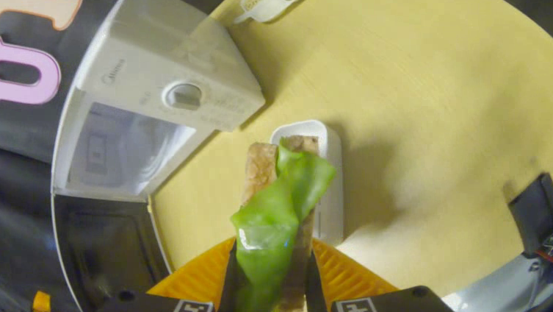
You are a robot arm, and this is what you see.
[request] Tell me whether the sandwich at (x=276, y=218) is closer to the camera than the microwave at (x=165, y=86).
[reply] Yes.
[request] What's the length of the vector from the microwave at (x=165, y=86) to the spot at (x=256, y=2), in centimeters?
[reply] 32.1 cm.
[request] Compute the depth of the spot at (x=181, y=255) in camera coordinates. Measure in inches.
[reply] 17.1 in.
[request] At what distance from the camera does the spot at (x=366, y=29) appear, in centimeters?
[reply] 25.6 cm.
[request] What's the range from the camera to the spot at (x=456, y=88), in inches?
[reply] 7.3 in.
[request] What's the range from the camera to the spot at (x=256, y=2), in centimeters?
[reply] 38.1 cm.
